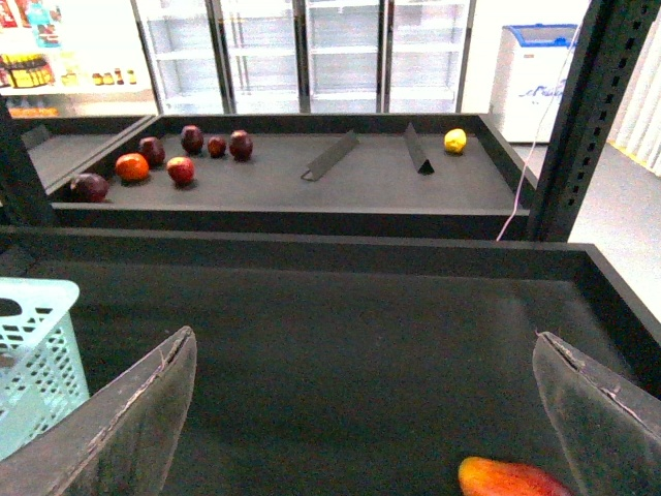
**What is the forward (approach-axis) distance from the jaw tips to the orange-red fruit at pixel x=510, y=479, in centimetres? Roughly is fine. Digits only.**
18

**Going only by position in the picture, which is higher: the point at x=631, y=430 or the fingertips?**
the fingertips

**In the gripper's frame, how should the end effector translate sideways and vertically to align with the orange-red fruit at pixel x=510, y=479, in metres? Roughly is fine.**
0.18 to the right, 0.35 down

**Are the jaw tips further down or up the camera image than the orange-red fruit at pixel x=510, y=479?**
up

